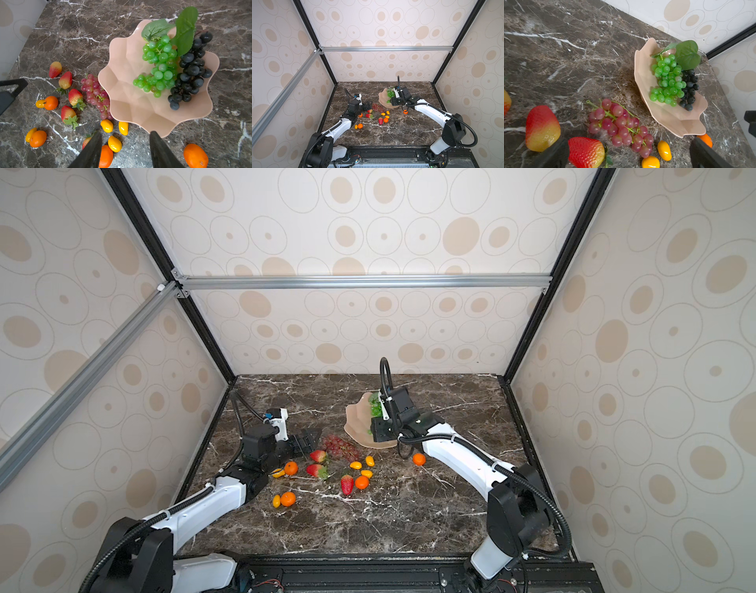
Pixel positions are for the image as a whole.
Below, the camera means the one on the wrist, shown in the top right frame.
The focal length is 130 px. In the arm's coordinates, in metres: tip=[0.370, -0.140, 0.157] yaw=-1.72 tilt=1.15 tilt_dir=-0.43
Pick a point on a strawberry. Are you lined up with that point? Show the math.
Strawberry: pixel (585, 152)
Spot straight below the gripper: (582, 156)
Error right in the picture ~ 0.004 m
Error up in the picture ~ 0.004 m
Picture right, in the arm's axes = (cos(yaw), sin(yaw)) = (cos(-1.72), sin(-1.72)) = (-0.149, -0.989)
Picture up, in the arm's axes = (-sin(yaw), cos(yaw)) = (0.989, -0.149)
Move = error right * picture right + error up * picture up = 0.004 * (-0.149, -0.989) + 0.004 * (0.989, -0.149) = (0.003, -0.005) m
Target = tip + move = (0.370, -0.140) + (0.003, -0.005) = (0.373, -0.145) m
Length of the move = sqrt(0.003**2 + (-0.005)**2) = 0.006 m
Lined up (within 0.02 m)? 0.006 < 0.02, so yes
